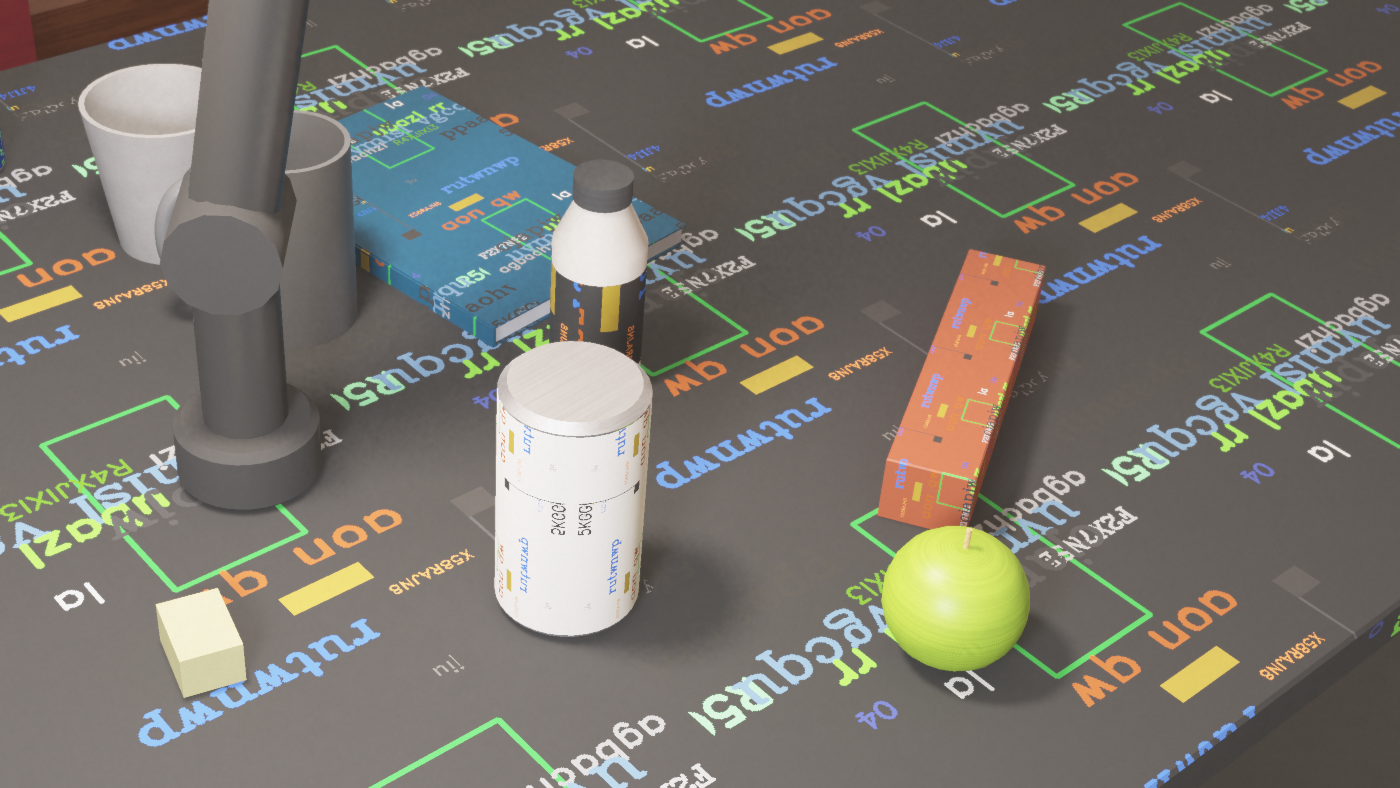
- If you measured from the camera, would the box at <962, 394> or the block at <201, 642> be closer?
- Looking at the box at <962, 394> and the block at <201, 642>, what sits nearer the lens is the block.
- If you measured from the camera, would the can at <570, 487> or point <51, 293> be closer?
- Looking at the can at <570, 487> and point <51, 293>, what sits nearer the lens is the can at <570, 487>.
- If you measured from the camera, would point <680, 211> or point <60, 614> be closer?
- Looking at point <680, 211> and point <60, 614>, what sits nearer the lens is point <60, 614>.
